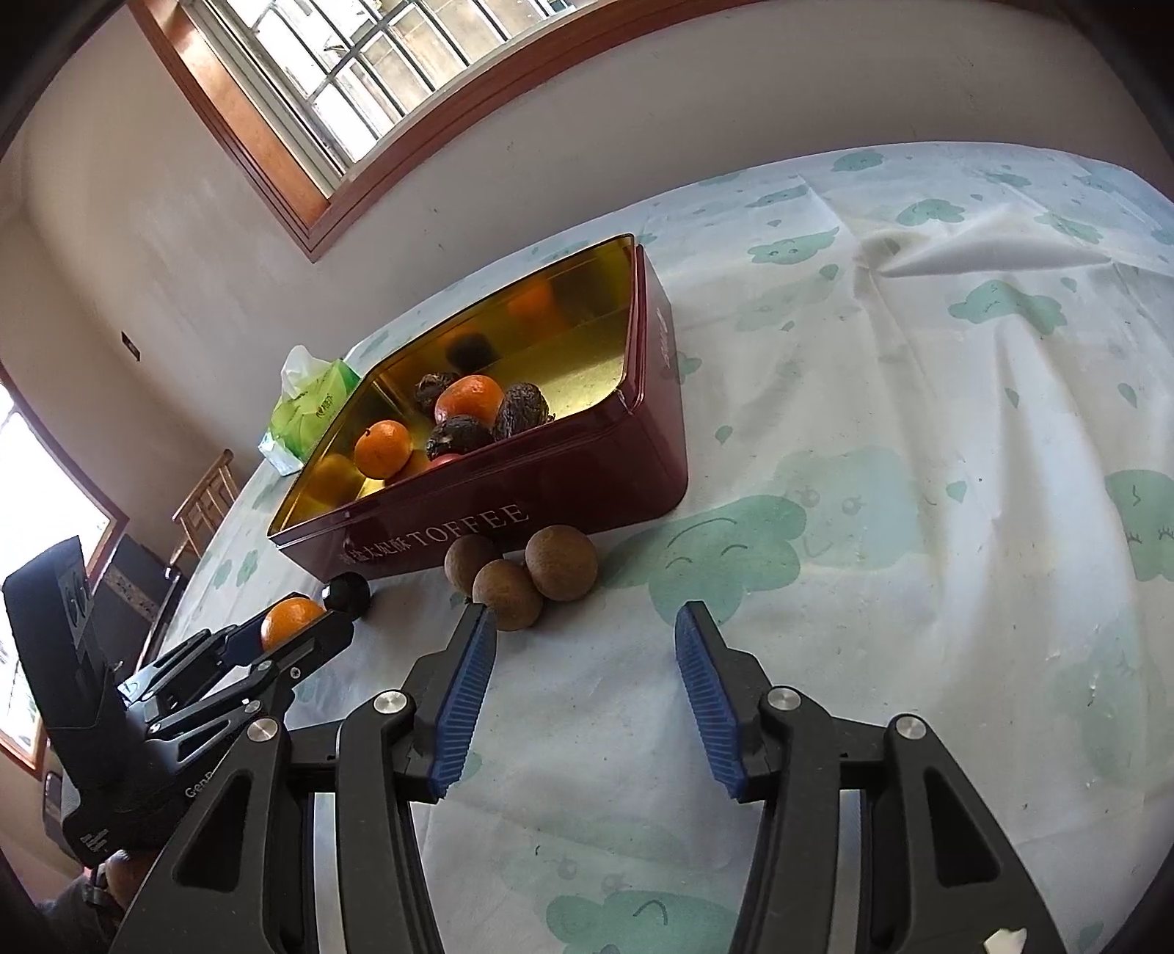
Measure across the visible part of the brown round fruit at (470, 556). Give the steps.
Real size ≈ 2.3 cm
Opposite edges: (450, 582), (486, 537)
Size in pixels = sqrt((486 - 450)^2 + (582 - 537)^2) = 58 px
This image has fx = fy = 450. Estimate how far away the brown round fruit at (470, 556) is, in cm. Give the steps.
Distance = focal length * real size / size in pixels = 450 * 2.3 / 58 = 17.8 cm
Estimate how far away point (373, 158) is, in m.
0.640
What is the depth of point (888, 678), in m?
0.087
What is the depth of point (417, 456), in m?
0.291
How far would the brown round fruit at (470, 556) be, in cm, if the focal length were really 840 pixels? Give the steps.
Distance = focal length * real size / size in pixels = 840 * 2.3 / 58 = 33.3 cm
